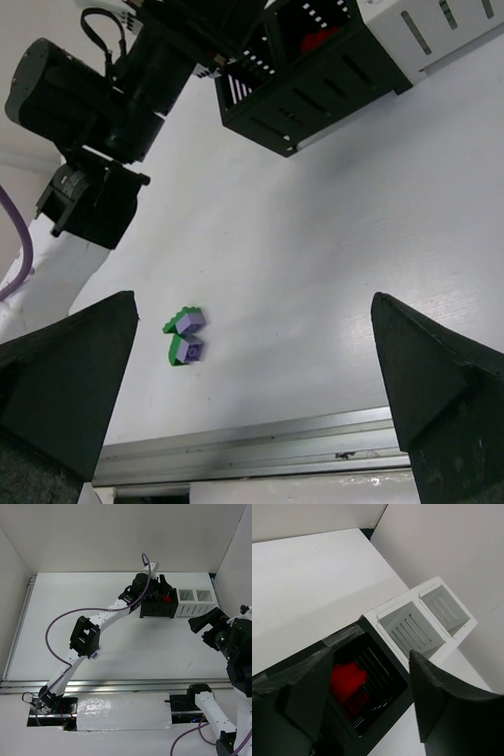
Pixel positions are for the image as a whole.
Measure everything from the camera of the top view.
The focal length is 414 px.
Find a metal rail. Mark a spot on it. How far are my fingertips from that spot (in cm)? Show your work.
Where the fingertips would meet: pixel (252, 302), depth ≈ 14.9 cm
Metal rail: pixel (259, 450), depth ≈ 55.8 cm
Forward = object depth - fingertip depth = 55.8 - 14.9 = 40.9 cm
Right of the fingertips ≈ -0.6 cm
Down from the fingertips ≈ 25.4 cm
Total distance = √(forward² + right² + down²) = √(40.9² + (-0.6)² + 25.4²) = 48.1 cm
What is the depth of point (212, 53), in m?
0.341
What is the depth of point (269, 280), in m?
0.575
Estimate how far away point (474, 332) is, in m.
0.410
